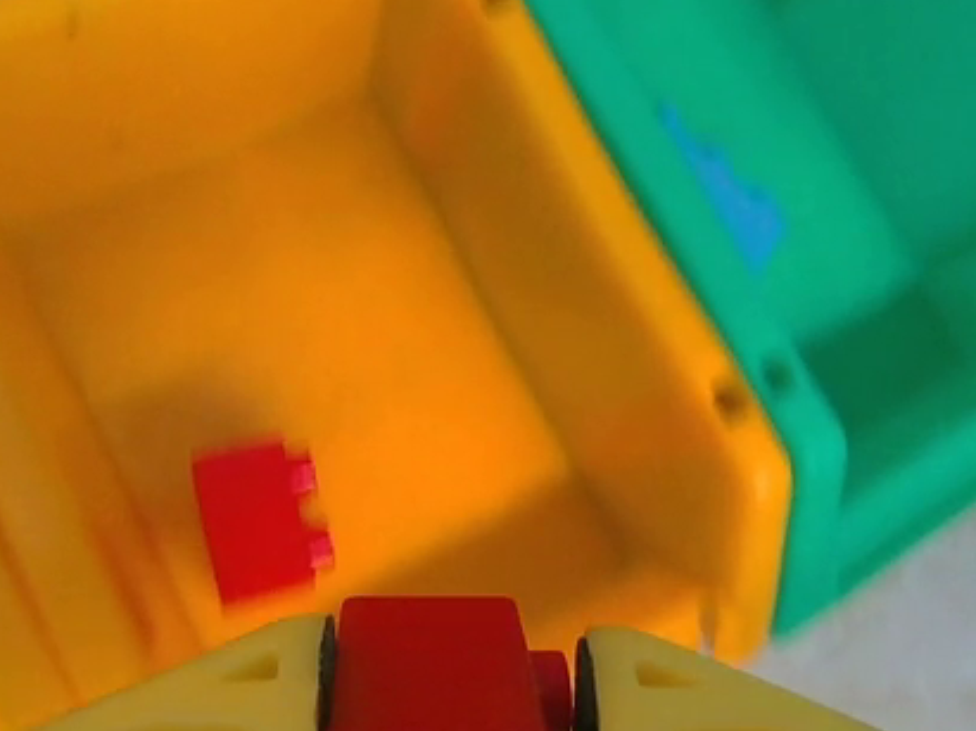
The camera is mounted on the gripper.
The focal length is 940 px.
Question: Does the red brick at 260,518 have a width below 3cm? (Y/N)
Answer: Y.

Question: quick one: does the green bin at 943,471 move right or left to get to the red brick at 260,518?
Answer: left

